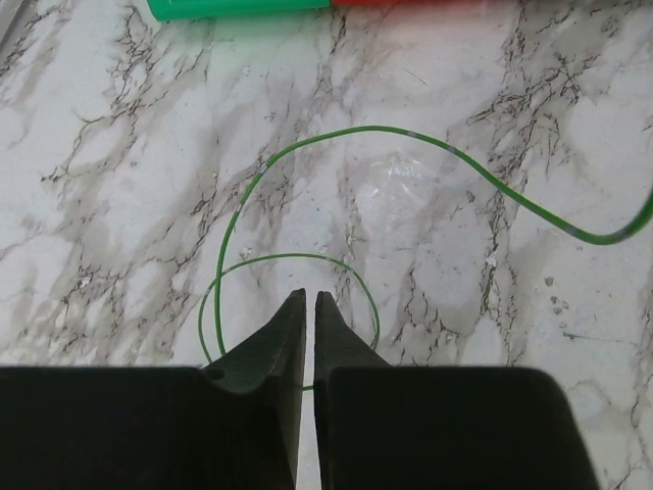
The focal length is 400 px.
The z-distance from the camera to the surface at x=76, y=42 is 12.0 in.
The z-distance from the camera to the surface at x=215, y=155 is 11.2 in.
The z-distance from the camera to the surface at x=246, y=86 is 11.3 in.
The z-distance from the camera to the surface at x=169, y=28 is 11.8 in.
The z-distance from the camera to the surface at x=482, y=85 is 10.7 in.
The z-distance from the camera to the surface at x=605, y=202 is 10.0 in.
